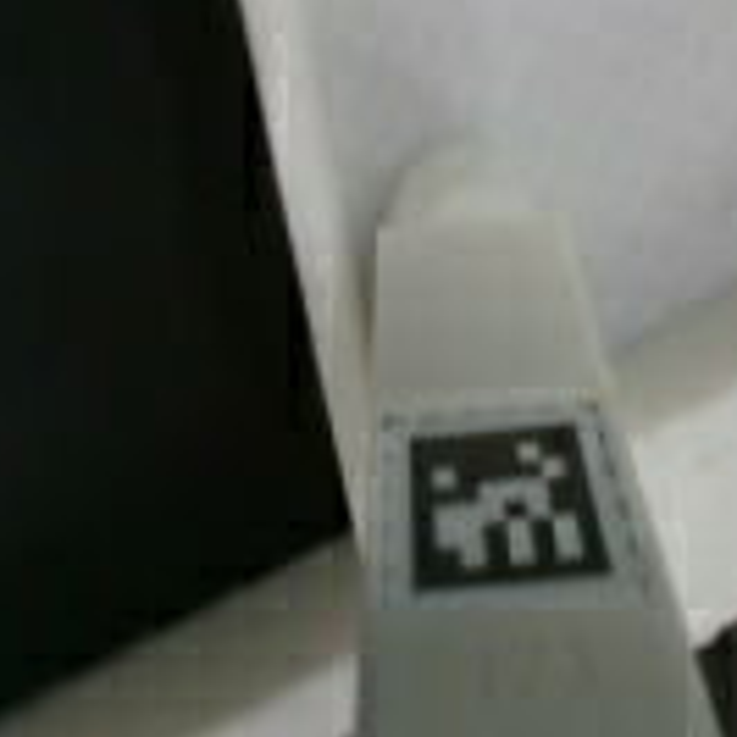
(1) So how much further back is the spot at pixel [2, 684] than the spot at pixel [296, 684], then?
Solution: 3.1 cm
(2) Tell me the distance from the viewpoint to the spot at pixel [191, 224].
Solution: 17.6 cm
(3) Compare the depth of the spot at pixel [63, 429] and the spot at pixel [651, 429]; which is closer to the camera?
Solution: The spot at pixel [651, 429]
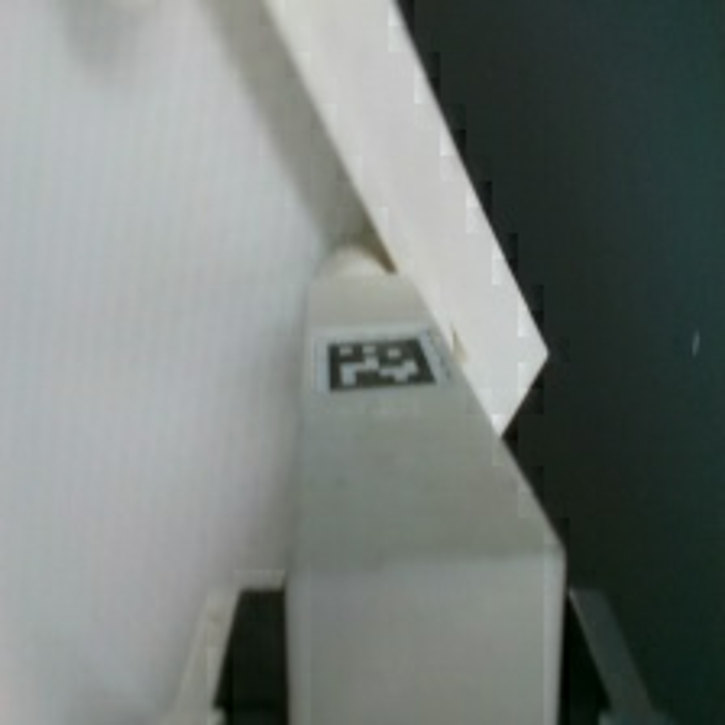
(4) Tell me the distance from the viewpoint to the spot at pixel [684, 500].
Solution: 22.2 cm
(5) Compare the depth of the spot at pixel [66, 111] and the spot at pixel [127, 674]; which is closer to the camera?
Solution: The spot at pixel [66, 111]
